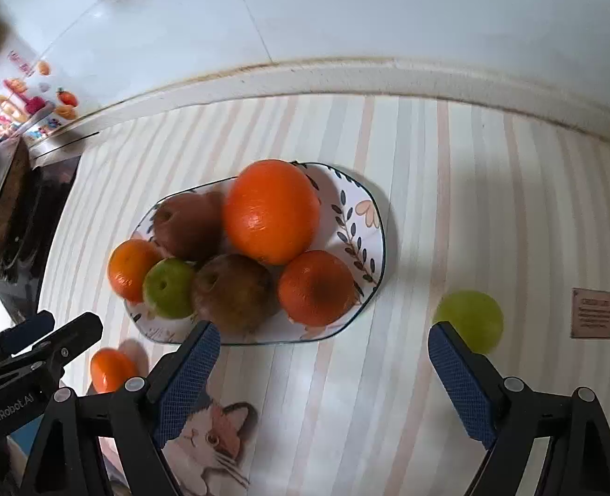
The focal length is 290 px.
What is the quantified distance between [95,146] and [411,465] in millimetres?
683

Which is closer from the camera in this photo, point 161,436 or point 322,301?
point 161,436

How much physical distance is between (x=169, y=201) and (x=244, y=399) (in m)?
0.188

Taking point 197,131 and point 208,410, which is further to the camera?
point 197,131

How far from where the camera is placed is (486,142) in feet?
0.809

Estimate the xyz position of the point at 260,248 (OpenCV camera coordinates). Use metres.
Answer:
(-0.032, 0.000, 0.204)

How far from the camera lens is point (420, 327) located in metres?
0.216

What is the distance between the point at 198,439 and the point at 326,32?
0.437 meters

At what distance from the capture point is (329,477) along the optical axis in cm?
19.2

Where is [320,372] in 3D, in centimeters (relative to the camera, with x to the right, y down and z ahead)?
(1.2, 10.4, 22.5)

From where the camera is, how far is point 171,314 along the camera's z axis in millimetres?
221

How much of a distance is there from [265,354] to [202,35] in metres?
0.356

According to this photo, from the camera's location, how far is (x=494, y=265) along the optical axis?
213mm

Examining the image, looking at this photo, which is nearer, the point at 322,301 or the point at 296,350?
the point at 322,301

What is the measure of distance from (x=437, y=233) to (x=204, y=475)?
333mm

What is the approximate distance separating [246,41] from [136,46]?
0.536 ft

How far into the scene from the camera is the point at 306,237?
0.688ft

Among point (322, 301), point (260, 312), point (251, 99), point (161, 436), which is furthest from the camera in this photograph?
point (251, 99)

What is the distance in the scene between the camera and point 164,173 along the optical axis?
34.7cm

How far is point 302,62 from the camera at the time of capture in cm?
28.7

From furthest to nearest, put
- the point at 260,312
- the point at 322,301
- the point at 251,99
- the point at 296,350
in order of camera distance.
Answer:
the point at 251,99, the point at 296,350, the point at 260,312, the point at 322,301

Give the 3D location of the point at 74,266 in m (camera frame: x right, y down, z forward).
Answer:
(-0.372, 0.031, 0.354)

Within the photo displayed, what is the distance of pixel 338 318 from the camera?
0.203 meters
